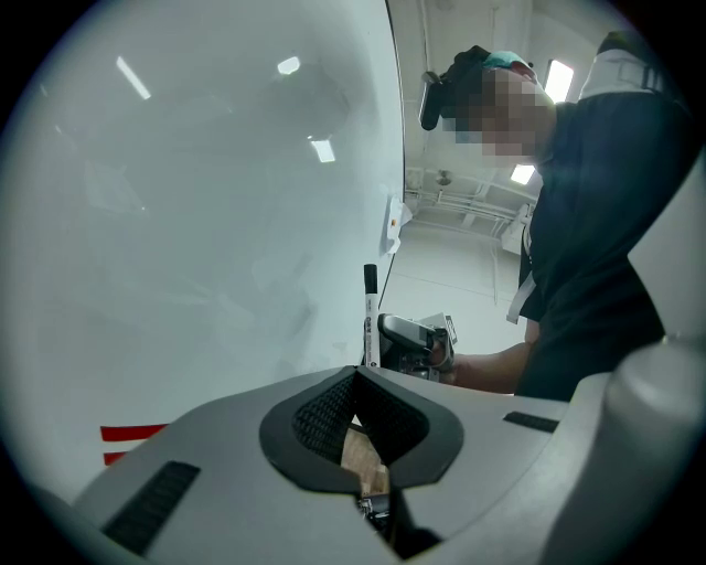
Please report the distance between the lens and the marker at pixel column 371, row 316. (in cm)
19.0

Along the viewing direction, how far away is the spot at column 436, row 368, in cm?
23.2

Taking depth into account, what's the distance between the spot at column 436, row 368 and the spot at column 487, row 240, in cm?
313.3

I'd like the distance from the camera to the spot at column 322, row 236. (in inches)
7.2

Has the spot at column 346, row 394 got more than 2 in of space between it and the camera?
yes

